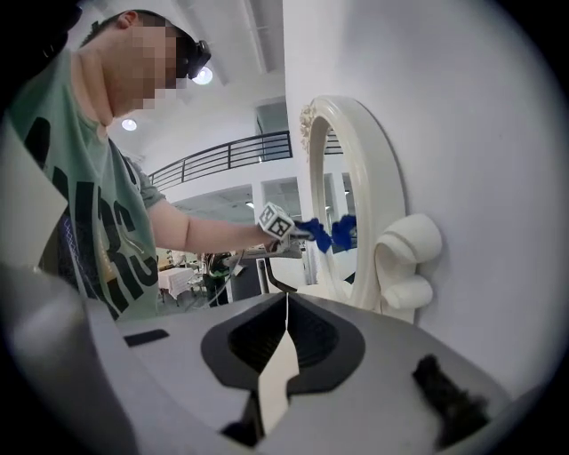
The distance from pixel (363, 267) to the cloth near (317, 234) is 0.26 m.
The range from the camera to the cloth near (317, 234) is 0.43 m.
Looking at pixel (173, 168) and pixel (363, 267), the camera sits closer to pixel (363, 267).
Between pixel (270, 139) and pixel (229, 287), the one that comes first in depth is pixel (229, 287).
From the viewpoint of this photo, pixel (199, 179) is 2.97 m away.
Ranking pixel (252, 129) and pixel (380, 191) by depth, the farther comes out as pixel (252, 129).
